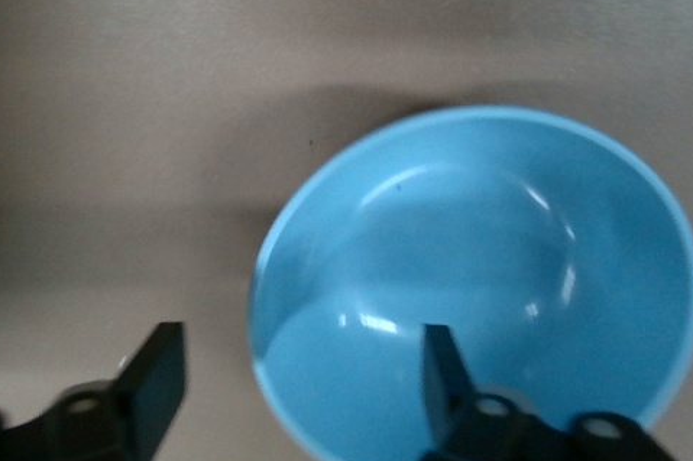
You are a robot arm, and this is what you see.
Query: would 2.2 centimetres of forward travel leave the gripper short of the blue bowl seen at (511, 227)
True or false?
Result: True
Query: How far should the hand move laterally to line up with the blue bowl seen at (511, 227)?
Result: Right: 7.5 centimetres
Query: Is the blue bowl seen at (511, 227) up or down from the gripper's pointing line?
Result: Up
